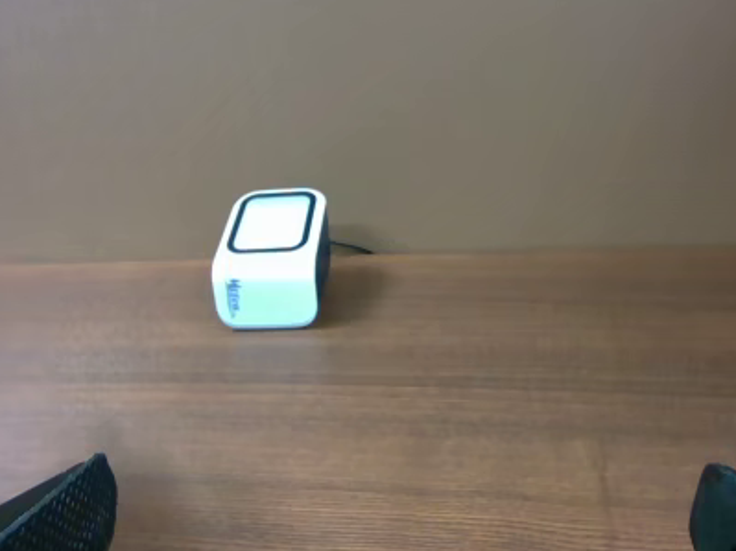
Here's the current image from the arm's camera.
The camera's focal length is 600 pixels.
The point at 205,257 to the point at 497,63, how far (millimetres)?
approximately 376 mm
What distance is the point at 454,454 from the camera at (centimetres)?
approximately 35.8 cm
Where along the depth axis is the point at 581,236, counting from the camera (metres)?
approximately 0.604 m
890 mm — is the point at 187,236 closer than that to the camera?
yes
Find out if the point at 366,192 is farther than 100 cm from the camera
no
